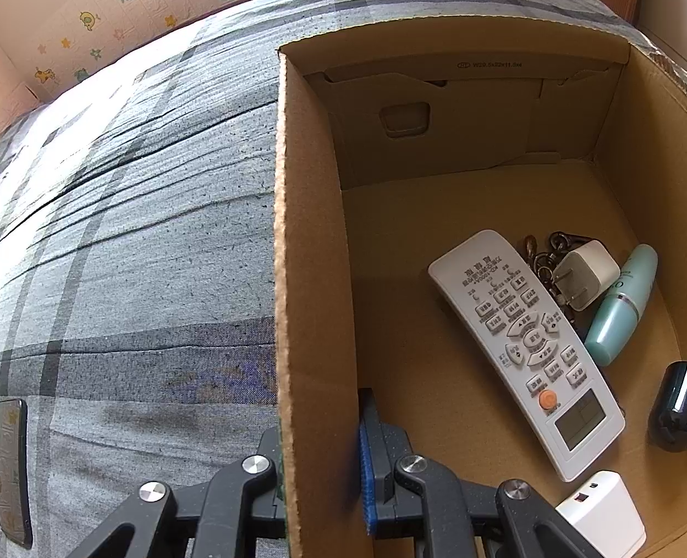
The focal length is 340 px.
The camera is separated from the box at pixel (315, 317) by 8.9 centimetres.
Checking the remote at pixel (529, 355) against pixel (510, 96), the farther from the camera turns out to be pixel (510, 96).
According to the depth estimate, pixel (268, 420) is 16.7 centimetres from the camera.
